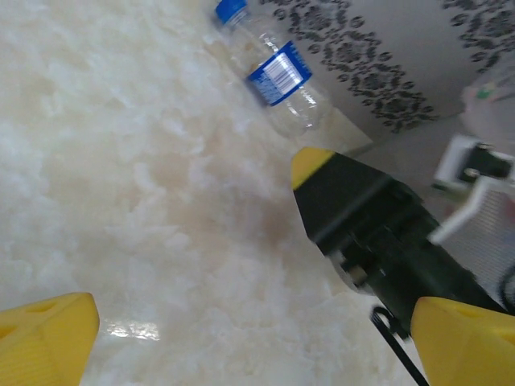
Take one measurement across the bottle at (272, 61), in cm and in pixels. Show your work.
Actual size: about 5.7 cm
Opposite edges: (247, 78), (294, 47)
Size in the image = sqrt((294 - 247)^2 + (78 - 47)^2) = 56 px
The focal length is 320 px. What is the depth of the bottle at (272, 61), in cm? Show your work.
Distance from the camera = focal length * actual size / size in the image = 320 * 5.7 / 56 = 32.6 cm
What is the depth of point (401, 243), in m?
0.183
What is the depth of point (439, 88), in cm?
39.7
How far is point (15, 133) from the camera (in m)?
0.205
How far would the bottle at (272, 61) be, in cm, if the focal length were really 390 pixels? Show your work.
Distance from the camera = focal length * actual size / size in the image = 390 * 5.7 / 56 = 39.7 cm
